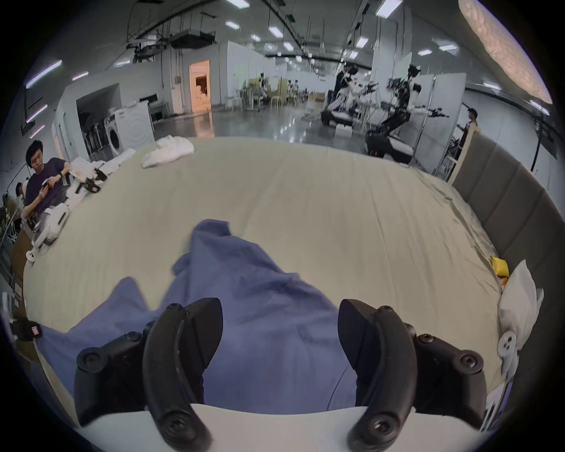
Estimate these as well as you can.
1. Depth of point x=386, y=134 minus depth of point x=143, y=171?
The depth of point x=386, y=134 minus the depth of point x=143, y=171 comes out to 128.0 centimetres.
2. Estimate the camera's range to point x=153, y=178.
From the lens, point x=153, y=178 is about 41.5 centimetres away.
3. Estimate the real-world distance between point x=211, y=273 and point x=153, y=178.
The distance from point x=211, y=273 to point x=153, y=178 is 42.8 centimetres.
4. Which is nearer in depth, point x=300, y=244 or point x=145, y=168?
Of point x=300, y=244 and point x=145, y=168, the one in front from the camera's view is point x=300, y=244.
